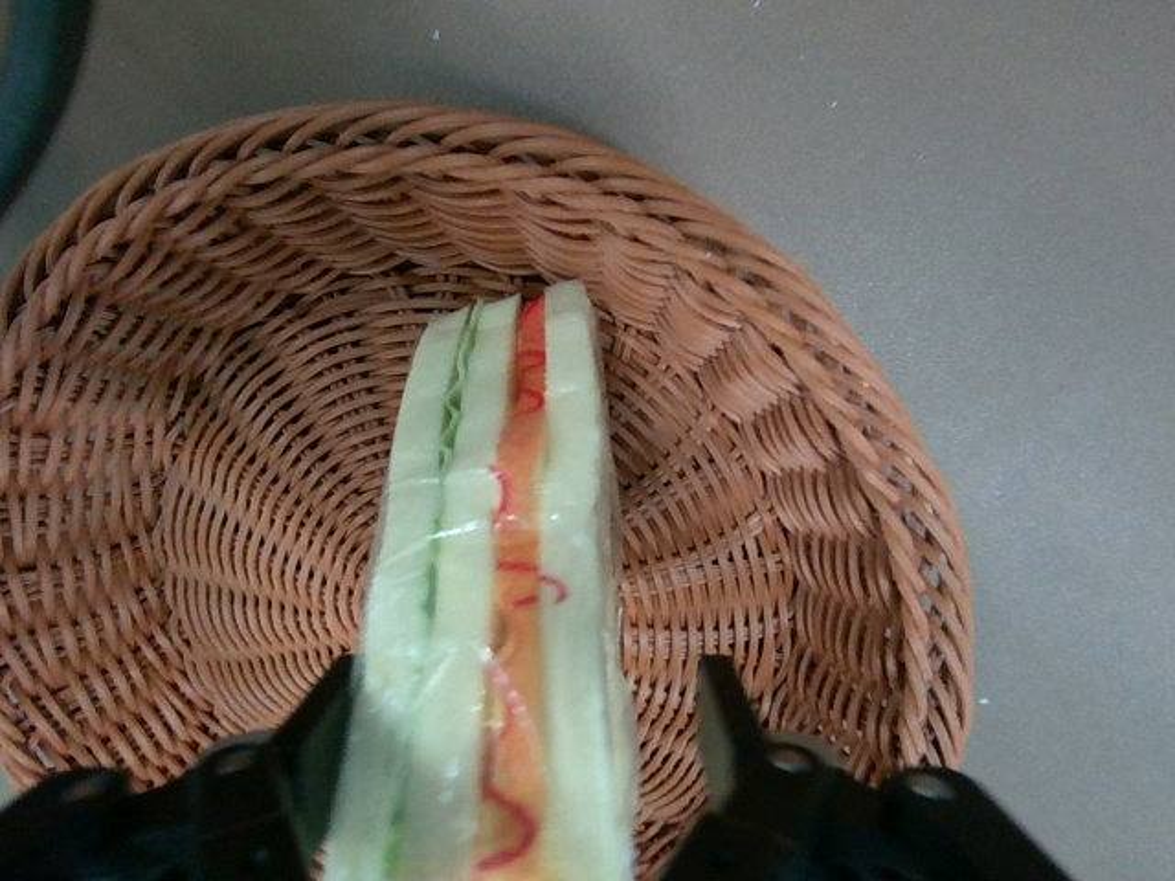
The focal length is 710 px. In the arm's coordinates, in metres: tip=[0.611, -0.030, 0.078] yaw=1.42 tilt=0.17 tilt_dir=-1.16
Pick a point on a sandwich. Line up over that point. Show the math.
Sandwich: at (496, 606)
Where the gripper would land: (539, 678)
Offset right in the image ≈ -0.003 m
Offset up in the image ≈ 0.027 m
Image right, in the arm's axes = (cos(yaw), sin(yaw)) = (cos(1.42), sin(1.42)) = (0.150, 0.989)
Image up, in the arm's axes = (-sin(yaw), cos(yaw)) = (-0.989, 0.150)
Move = offset right · image right + offset up · image up = -0.003 · (0.150, 0.989) + 0.027 · (-0.989, 0.150) = (-0.027, 0.001) m
Target = tip + move = (0.611, -0.030) + (-0.027, 0.001) = (0.584, -0.029) m
Length of the move = √((-0.027)² + 0.001²) = 0.027 m
Lined up before moving (within 0.02 m)? 0.027 ≥ 0.02, so no
